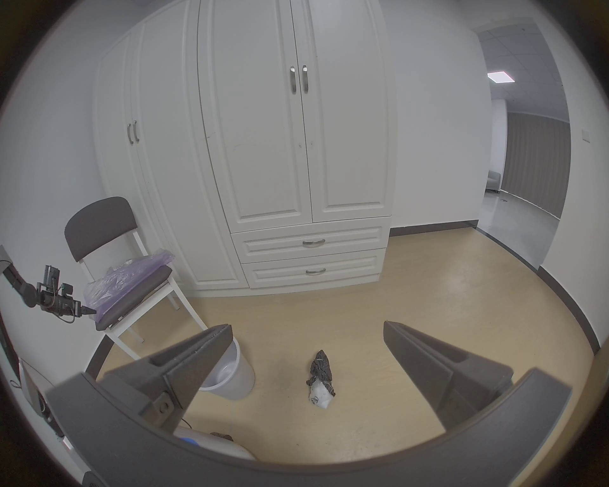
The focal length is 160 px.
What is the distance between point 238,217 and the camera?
72.0 cm

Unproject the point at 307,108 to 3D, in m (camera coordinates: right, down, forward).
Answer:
(0.013, -0.511, 0.514)

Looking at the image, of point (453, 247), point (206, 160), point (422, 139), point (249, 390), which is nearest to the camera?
point (249, 390)

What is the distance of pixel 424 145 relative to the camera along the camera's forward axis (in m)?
1.049

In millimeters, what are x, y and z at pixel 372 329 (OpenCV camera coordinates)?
(333, 416, 714)

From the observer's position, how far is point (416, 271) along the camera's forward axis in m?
1.018

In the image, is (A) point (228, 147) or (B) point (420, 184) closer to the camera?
(A) point (228, 147)

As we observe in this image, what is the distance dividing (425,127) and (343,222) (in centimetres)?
118.2

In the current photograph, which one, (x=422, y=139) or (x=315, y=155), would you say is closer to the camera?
(x=315, y=155)

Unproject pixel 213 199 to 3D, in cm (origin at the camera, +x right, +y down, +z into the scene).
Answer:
(-40.7, -19.9, 66.7)

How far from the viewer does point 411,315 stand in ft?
2.414

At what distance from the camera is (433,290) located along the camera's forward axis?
0.846 metres

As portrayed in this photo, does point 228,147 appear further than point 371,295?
No

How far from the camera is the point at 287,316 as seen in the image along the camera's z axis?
83.8cm

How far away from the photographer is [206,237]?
0.758 metres

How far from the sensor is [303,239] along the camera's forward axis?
795mm

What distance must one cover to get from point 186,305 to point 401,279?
1227 millimetres

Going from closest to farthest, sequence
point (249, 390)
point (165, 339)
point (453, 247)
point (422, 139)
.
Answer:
1. point (249, 390)
2. point (165, 339)
3. point (422, 139)
4. point (453, 247)

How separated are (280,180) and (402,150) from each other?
42.97 inches

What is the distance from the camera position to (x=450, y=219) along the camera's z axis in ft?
4.623

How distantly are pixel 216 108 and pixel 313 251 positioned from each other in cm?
77.1

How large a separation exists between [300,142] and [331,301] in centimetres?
80.6

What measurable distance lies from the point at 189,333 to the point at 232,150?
968 millimetres
